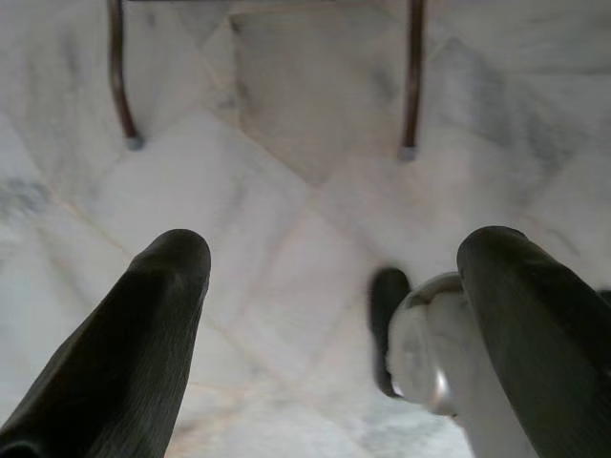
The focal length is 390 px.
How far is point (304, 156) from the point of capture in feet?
2.034

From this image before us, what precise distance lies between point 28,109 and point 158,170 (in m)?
0.271

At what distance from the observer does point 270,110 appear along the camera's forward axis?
0.629 m

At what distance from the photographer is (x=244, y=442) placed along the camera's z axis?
616 mm

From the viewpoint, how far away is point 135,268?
0.081 m

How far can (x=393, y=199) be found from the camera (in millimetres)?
602

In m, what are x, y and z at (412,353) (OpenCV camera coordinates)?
(0.072, 0.087, 0.268)

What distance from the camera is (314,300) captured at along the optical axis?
611 millimetres

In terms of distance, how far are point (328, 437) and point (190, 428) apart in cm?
22.4

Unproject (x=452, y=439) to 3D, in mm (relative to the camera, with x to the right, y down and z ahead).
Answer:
(216, 318, 581)

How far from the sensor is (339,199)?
612 mm

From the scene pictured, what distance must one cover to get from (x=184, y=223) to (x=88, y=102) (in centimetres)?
27.5

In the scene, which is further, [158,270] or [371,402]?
[371,402]

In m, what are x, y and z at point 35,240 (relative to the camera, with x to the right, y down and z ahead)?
(-0.473, 0.023, 0.670)

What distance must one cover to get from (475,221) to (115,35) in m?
0.591

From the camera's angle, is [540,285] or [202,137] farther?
[202,137]

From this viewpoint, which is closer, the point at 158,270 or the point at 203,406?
the point at 158,270

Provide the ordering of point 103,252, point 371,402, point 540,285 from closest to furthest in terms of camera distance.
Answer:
point 540,285 < point 371,402 < point 103,252

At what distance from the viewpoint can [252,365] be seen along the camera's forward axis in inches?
24.34

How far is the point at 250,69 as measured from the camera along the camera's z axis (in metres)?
0.637

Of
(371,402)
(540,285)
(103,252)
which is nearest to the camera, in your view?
(540,285)

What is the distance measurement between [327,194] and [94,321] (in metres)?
0.556

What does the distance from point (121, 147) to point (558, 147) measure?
0.693m
